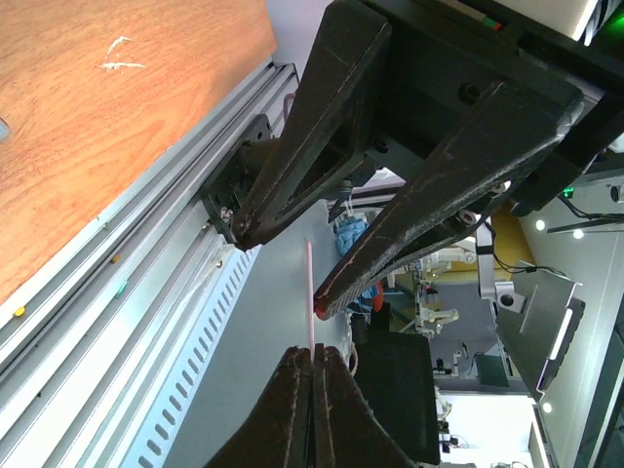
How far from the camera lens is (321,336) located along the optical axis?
65.9 centimetres

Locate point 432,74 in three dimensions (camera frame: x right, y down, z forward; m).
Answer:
(0.037, -0.046, 0.112)

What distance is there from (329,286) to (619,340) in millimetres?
4072

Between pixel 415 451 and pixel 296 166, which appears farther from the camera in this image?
pixel 415 451

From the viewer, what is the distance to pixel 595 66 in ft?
0.331

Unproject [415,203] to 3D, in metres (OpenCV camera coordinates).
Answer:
(0.028, -0.007, 0.098)

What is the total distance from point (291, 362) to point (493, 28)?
105 mm

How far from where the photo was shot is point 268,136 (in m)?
0.503

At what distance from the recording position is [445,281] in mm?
3849

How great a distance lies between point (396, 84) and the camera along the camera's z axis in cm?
12.9

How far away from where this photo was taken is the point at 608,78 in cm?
10.1

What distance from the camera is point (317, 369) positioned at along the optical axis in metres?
0.079

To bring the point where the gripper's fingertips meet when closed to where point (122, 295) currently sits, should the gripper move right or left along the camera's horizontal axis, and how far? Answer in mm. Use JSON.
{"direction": "left", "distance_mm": 129}

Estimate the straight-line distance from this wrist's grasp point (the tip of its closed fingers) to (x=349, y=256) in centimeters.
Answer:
2.9

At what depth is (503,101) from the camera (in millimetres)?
96

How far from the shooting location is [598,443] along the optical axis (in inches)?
129.85

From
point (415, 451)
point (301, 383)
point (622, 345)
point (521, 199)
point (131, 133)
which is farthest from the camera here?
point (622, 345)

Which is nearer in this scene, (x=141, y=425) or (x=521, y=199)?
(x=521, y=199)

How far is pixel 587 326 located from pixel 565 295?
3.596 meters

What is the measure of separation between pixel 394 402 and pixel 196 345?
1239 mm

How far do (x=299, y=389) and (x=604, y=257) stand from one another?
13.230 feet

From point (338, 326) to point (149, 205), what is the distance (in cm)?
55.3

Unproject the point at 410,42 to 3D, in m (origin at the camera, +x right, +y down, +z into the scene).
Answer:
(0.030, -0.055, 0.110)

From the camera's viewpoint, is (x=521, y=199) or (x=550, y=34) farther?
(x=521, y=199)

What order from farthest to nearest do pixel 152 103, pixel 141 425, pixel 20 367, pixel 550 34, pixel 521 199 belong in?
pixel 152 103 → pixel 141 425 → pixel 20 367 → pixel 521 199 → pixel 550 34

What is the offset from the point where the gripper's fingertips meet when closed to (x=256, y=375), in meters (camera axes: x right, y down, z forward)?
(-0.059, 0.128, 0.330)

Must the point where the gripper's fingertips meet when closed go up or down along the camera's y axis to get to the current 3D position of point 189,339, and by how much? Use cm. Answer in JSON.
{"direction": "down", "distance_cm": 5.7}
